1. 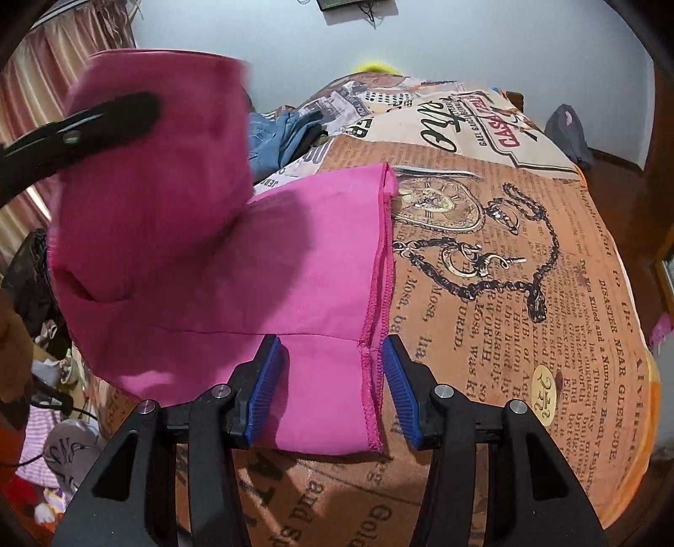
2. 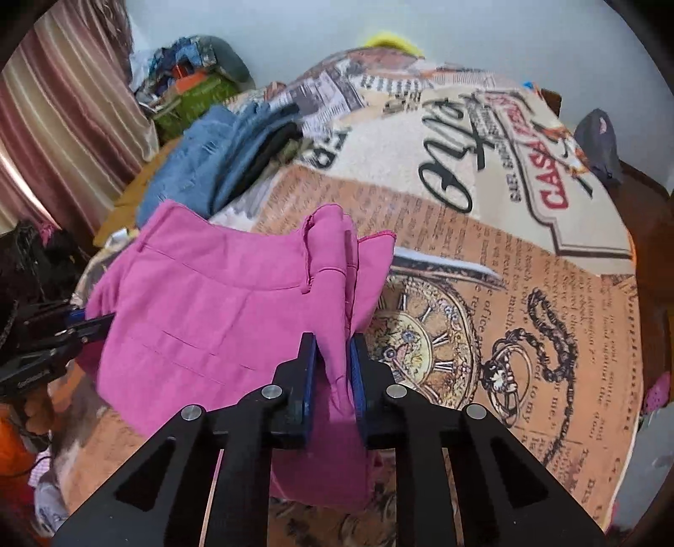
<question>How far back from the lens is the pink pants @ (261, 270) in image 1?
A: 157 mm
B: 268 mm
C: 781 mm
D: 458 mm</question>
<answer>A</answer>
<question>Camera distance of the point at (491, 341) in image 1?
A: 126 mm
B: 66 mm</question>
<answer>A</answer>
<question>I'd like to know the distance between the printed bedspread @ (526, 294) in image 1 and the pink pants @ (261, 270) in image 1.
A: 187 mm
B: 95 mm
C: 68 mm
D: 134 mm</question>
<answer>A</answer>
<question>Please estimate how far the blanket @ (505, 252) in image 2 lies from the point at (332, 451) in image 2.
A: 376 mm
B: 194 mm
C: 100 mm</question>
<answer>B</answer>
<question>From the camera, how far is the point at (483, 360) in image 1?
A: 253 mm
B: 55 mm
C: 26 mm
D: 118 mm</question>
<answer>D</answer>
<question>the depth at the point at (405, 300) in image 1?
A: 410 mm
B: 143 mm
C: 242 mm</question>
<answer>B</answer>
